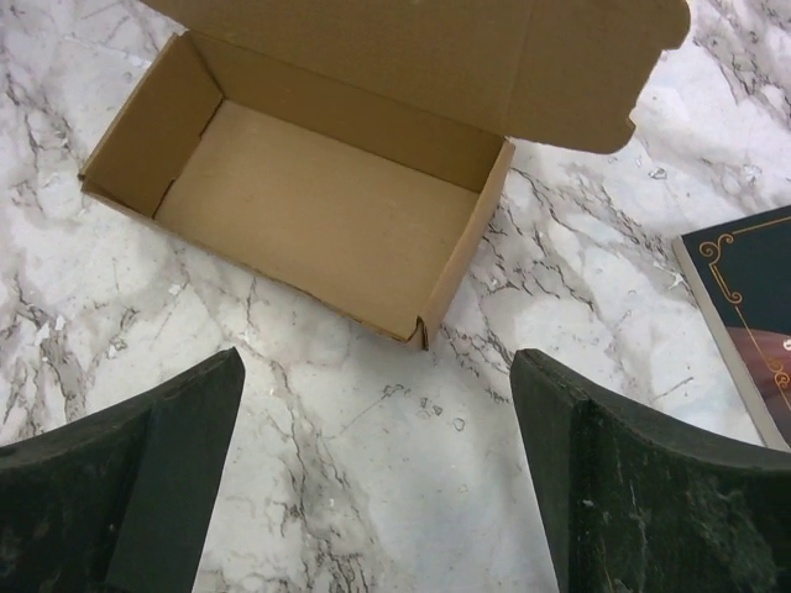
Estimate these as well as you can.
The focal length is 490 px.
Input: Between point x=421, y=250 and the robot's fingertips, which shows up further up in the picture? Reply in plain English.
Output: In the picture, point x=421, y=250 appears further up.
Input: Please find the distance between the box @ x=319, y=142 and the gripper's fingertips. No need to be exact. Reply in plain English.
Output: My estimate: 0.17 m.
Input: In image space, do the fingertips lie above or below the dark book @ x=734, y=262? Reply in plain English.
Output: In the 2D image, the fingertips are below the dark book @ x=734, y=262.
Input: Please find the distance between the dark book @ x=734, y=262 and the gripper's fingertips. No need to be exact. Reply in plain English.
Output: My estimate: 0.18 m.
